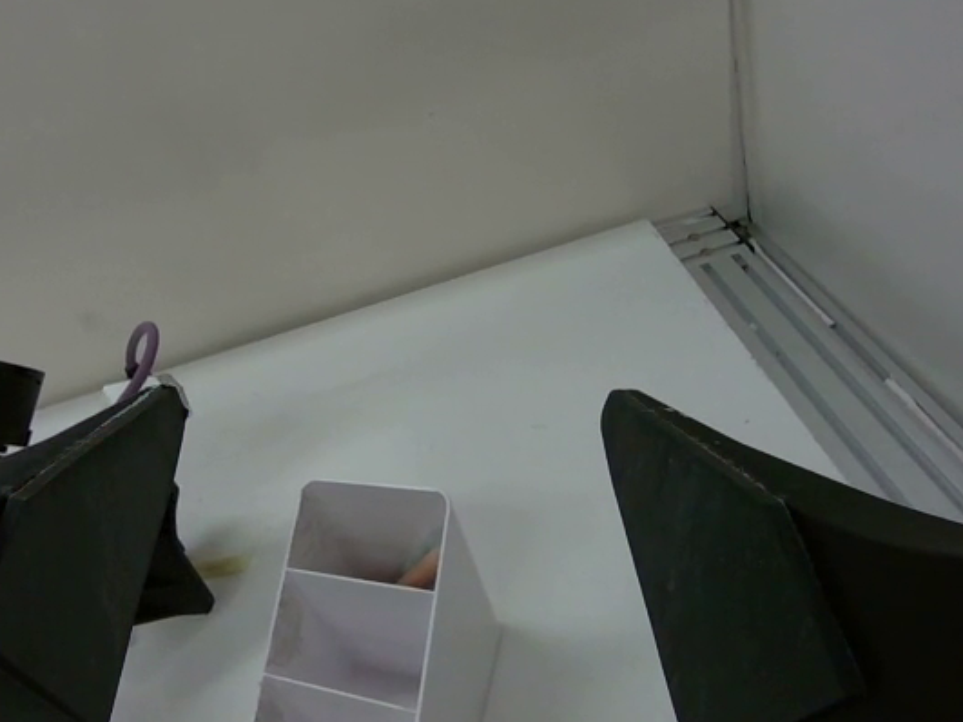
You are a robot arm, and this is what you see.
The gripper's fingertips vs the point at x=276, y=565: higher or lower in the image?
In the image, the gripper's fingertips appear higher than the point at x=276, y=565.

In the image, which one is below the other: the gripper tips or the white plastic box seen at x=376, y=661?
In the image, the white plastic box seen at x=376, y=661 is below the gripper tips.

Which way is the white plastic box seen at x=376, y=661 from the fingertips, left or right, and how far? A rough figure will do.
That's 7 millimeters to the left.

